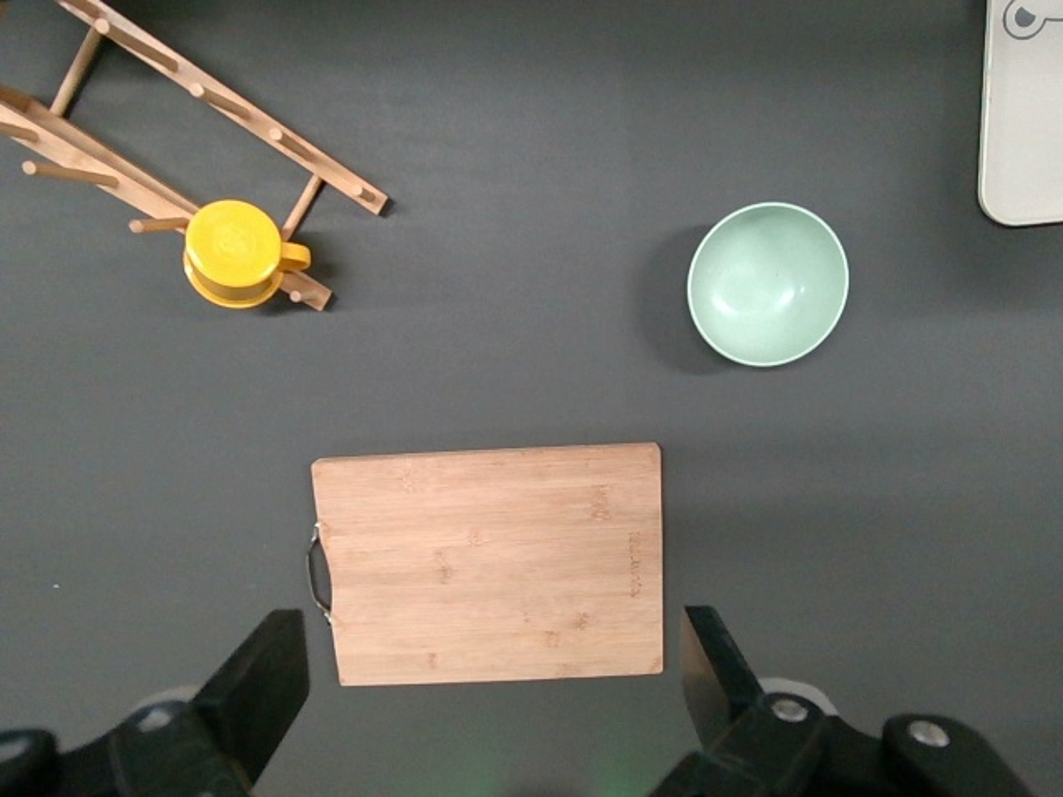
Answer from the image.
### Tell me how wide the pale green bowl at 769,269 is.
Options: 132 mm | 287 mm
132 mm

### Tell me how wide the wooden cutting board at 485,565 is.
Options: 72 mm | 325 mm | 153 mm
325 mm

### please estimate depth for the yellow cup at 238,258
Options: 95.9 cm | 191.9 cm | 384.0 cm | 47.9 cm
47.9 cm

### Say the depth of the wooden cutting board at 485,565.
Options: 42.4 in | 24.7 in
24.7 in

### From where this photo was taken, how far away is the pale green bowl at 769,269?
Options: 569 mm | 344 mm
569 mm

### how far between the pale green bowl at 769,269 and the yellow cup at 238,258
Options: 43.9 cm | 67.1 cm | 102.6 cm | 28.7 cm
43.9 cm

